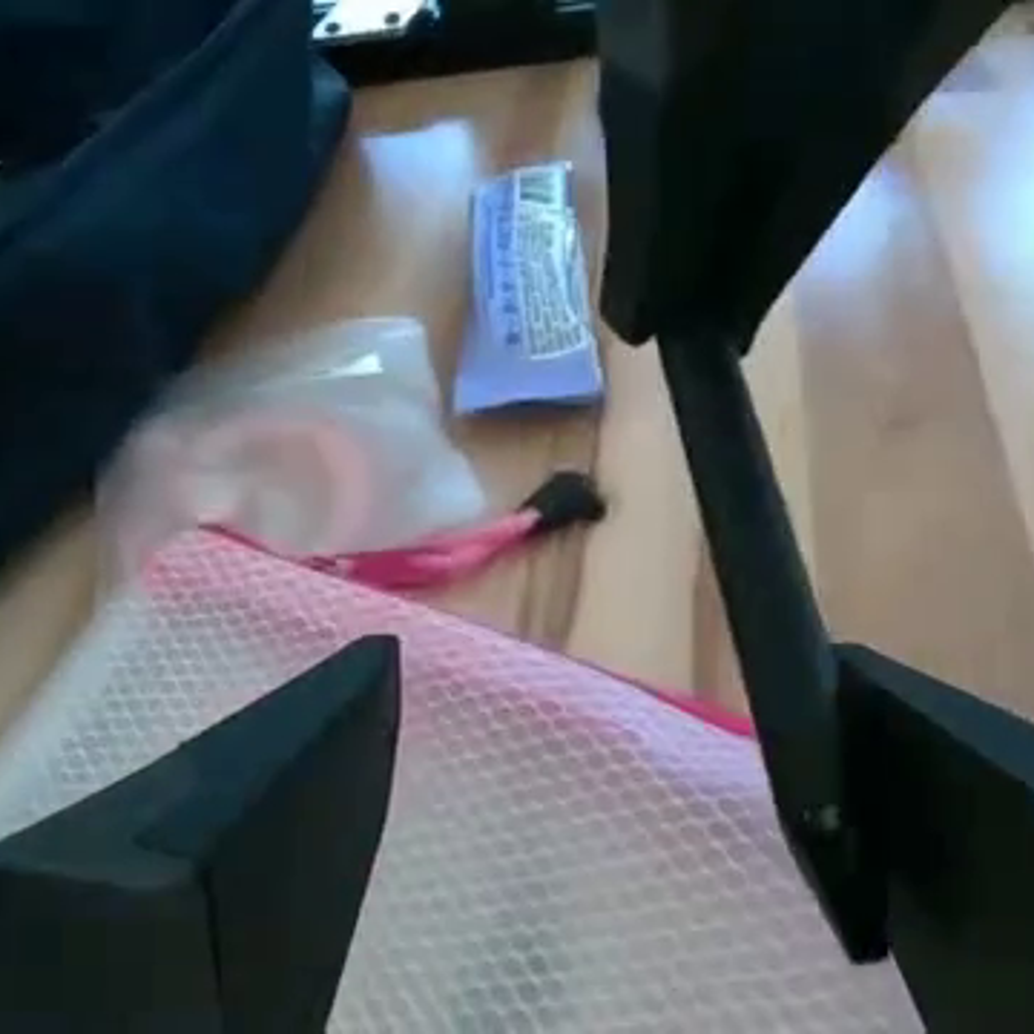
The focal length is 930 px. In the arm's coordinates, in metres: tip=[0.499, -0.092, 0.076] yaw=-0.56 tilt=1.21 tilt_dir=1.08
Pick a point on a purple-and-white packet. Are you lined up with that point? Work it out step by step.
Purple-and-white packet: pixel (535, 274)
Going straight down, the gripper lands at: (673, 982)
Gap right in the picture ≈ -0.016 m
Gap up in the picture ≈ 0.200 m
Picture right, in the arm's axes = (cos(yaw), sin(yaw)) = (cos(-0.56), sin(-0.56)) = (0.847, -0.531)
Picture up, in the arm's axes = (-sin(yaw), cos(yaw)) = (0.531, 0.847)
Move = gap right × picture right + gap up × picture up = -0.016 × (0.847, -0.531) + 0.200 × (0.531, 0.847) = (0.093, 0.178) m
New position = tip + move = (0.499, -0.092) + (0.093, 0.178) = (0.592, 0.086) m
Length of the move = √(0.093² + 0.178²) = 0.201 m
Lined up (within 0.02 m)? 0.201 ≥ 0.02, so no
